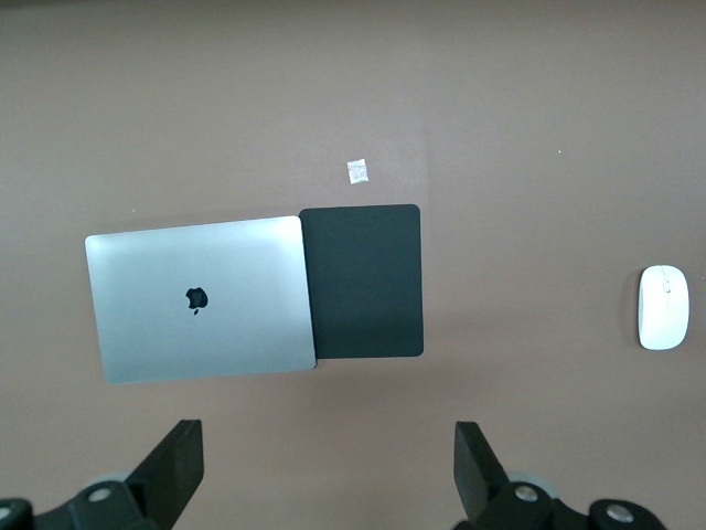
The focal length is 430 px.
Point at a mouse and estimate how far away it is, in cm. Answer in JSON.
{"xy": [663, 303], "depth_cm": 55.1}
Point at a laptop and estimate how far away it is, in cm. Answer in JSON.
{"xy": [202, 300], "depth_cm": 58.4}
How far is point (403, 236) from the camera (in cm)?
57.5
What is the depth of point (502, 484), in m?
0.112
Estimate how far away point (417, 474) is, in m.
0.608
